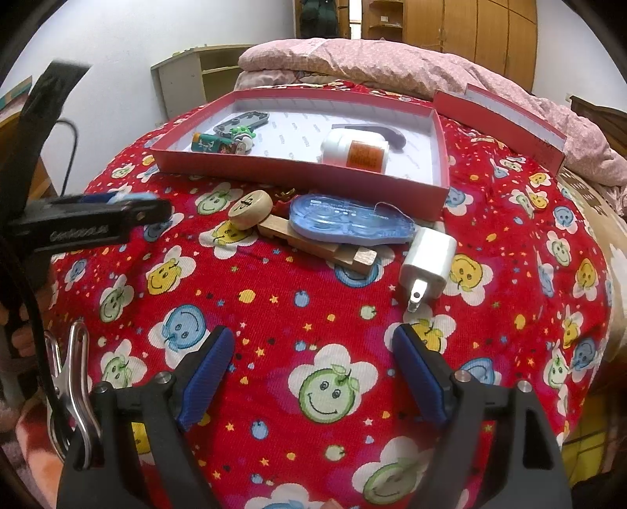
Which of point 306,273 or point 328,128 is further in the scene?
point 328,128

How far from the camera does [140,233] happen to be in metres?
0.17

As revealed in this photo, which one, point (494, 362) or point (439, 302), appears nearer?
point (494, 362)

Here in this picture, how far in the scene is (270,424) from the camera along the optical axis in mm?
94

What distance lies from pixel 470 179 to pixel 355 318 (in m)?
0.17

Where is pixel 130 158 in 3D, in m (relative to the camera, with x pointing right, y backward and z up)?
(-0.277, -0.261, 0.158)

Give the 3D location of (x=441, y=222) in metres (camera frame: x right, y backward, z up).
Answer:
(0.096, -0.161, 0.030)

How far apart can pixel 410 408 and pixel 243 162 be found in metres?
0.19

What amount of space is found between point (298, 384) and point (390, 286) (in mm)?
75

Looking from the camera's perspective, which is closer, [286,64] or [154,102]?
[286,64]

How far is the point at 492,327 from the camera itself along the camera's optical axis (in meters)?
0.10

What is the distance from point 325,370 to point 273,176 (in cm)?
14.0

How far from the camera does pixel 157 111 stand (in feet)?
3.63

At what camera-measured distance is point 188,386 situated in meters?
0.07

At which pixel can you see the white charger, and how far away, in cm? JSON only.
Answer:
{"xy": [429, 260], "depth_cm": 11.5}

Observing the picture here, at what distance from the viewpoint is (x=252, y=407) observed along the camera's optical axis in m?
0.10

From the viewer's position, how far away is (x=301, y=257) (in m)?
0.15

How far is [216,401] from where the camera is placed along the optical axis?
100 millimetres
